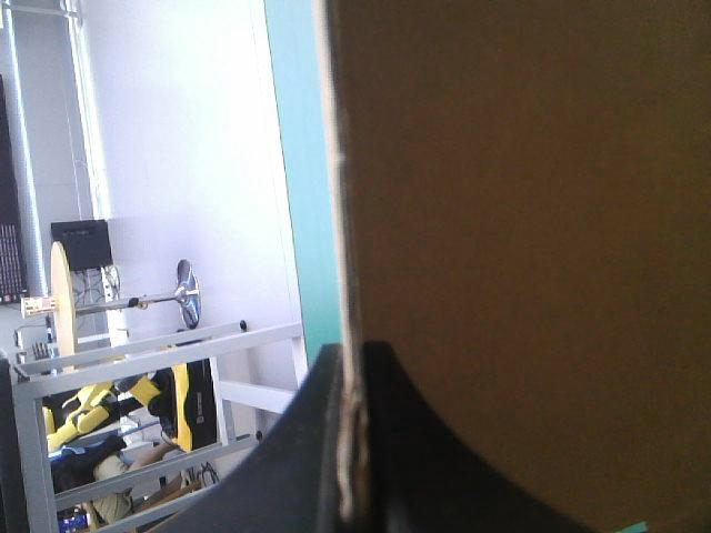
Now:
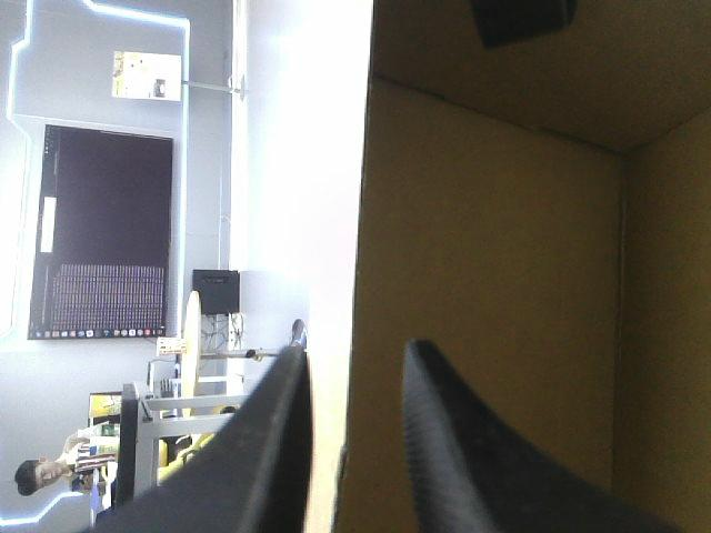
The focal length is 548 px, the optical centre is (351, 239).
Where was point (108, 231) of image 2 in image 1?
out of view
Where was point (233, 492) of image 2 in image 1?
on the gripper
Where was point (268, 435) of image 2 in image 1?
on the gripper
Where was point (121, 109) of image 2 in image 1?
out of view
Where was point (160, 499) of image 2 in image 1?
on the gripper
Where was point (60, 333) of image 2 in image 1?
out of view
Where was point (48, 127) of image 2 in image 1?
out of view
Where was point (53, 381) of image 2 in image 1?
out of view
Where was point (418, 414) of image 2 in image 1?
on the gripper
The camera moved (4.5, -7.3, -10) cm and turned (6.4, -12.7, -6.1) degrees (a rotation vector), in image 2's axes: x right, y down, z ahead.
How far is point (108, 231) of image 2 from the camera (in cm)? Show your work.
In image 1: out of view, so can't triangulate
Depth ≈ 452.2 cm
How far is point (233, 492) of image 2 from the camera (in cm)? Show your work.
In image 1: it moves with the camera, so can't triangulate
Depth ≈ 6.6 cm
